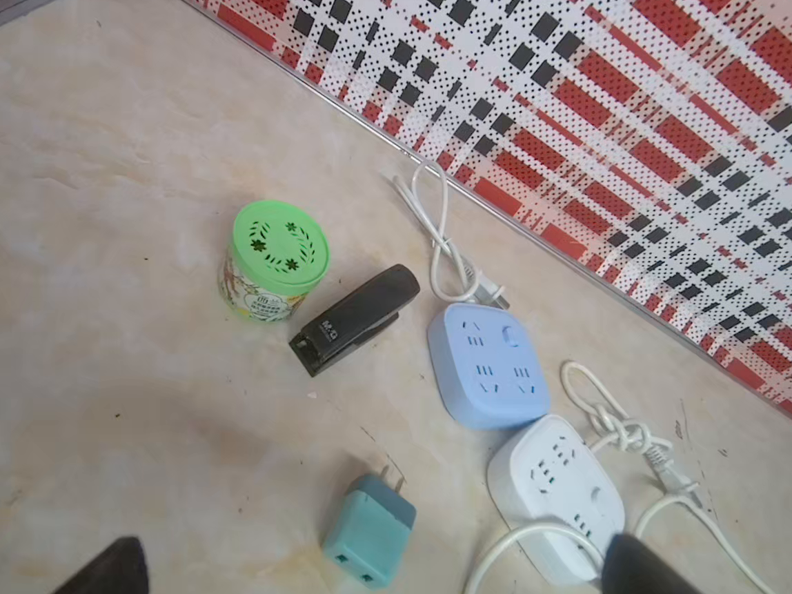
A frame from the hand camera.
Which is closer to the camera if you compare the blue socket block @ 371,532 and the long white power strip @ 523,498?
blue socket block

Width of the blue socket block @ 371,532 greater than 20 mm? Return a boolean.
true

